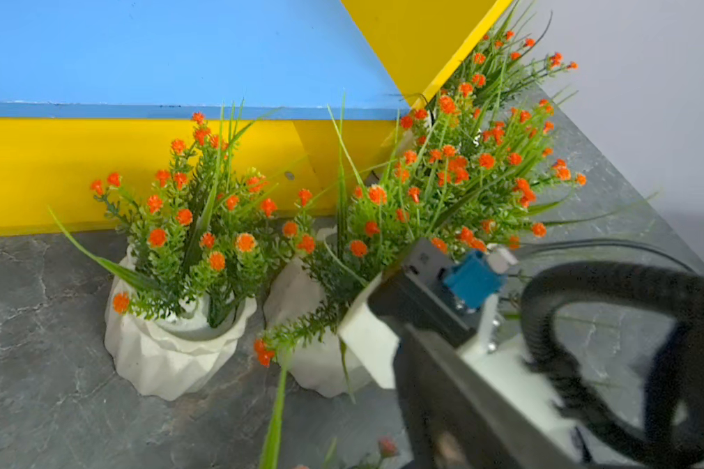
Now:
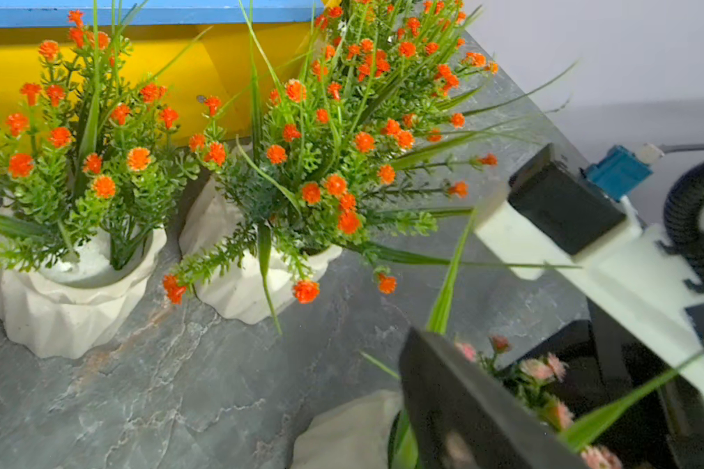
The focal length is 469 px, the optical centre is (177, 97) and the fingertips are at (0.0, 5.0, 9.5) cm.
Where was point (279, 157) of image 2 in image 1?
[359, 250]
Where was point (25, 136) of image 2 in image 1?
[158, 213]
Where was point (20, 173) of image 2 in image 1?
[156, 244]
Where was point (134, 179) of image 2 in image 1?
[239, 256]
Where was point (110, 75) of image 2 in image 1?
[223, 169]
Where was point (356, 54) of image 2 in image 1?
[438, 158]
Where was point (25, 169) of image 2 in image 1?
[160, 241]
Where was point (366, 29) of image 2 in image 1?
[449, 135]
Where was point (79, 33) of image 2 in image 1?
[200, 134]
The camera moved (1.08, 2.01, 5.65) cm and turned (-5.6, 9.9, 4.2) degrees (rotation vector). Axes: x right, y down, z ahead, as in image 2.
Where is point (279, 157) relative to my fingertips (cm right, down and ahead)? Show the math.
Match in image 1: (359, 250)
Lens distortion: small, but non-square pixels can throw off triangulation
Depth ≈ 20.5 cm
Right of the camera ≈ 4.4 cm
Down from the camera ≈ 2.4 cm
From the fingertips = (right, down, depth) - fingertips = (4.4, 2.4, 20.5) - (0.0, 5.0, 9.5) = (4.4, -2.6, 11.0) cm
Between the fingers? no
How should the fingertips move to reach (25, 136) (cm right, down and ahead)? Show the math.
Match in image 1: (158, 213)
Lens distortion: small
Without the rotation = (158, 213) rotated by (5.6, -9.9, -4.2) degrees = (84, 171)
Shift in x = 84 - 25 = 59 px
Pixels from centre = 84 - 177 = -93 px
Depth = (focal length * move right - pixels from centre * move ahead) / shift = (469 * 1.08 - (-93) * 5.65) / 59 = (506.52 - (-525.45)) / 59 = 1031.97 / 59 = 17.5 cm
Right of the camera = (x - centre x) * depth / focal length = (25 - 177) * 17.5 / 469 = -5.7 cm
Down from the camera = (y - centre y) * depth / focal length = (136 - 97) * 17.5 / 469 = 1.5 cm
From the fingertips = (right, down, depth) - fingertips = (-5.7, 1.5, 17.5) - (0.0, 5.0, 9.5) = (-5.7, -3.5, 8.0) cm
Between the fingers? no
